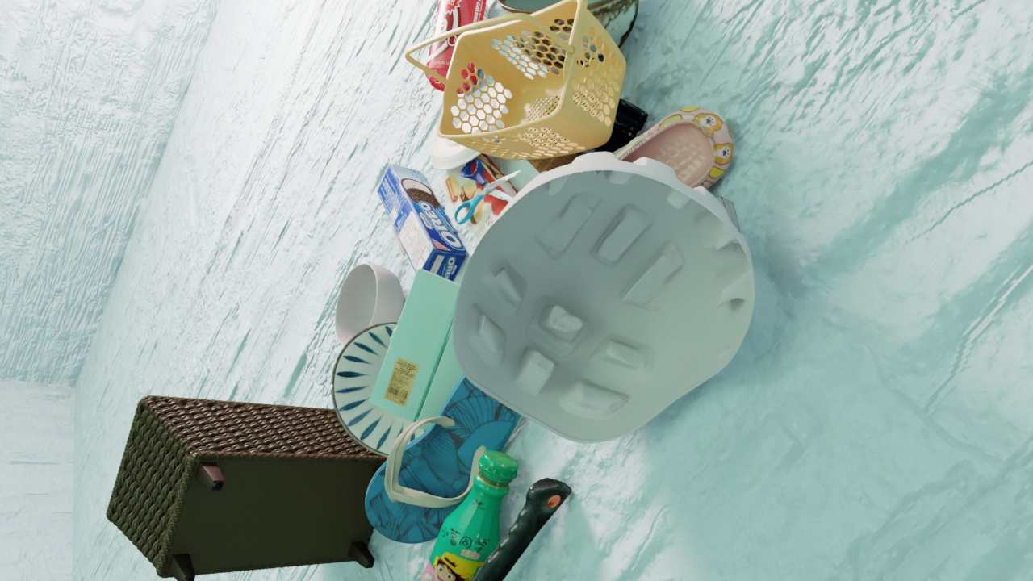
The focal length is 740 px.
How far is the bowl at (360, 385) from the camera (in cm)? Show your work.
Edge pixels: (363, 330), (385, 456)
Physical size parallel to the image plane: about 16.8 cm
Apparent size = sqrt((385 - 363)^2 + (456 - 330)^2) = 128 px
Depth = focal length * physical size / apparent size = 740 * 16.8 / 128 = 97.1 cm
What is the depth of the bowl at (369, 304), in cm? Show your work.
Edge pixels: (390, 271), (340, 343)
Physical size parallel to the image plane: about 13.2 cm
Apparent size = sqrt((390 - 340)^2 + (343 - 271)^2) = 88 px
Depth = focal length * physical size / apparent size = 740 * 13.2 / 88 = 111.0 cm
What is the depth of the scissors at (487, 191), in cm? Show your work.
Edge pixels: (460, 224), (514, 171)
Physical size parallel to the image plane: about 9.4 cm
Apparent size = sqrt((514 - 460)^2 + (224 - 171)^2) = 76 px
Depth = focal length * physical size / apparent size = 740 * 9.4 / 76 = 91.5 cm
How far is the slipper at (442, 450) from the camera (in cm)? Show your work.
Edge pixels: (488, 395), (382, 535)
Physical size parallel to the image plane: about 20.7 cm
Apparent size = sqrt((488 - 382)^2 + (535 - 395)^2) = 176 px
Depth = focal length * physical size / apparent size = 740 * 20.7 / 176 = 87.0 cm
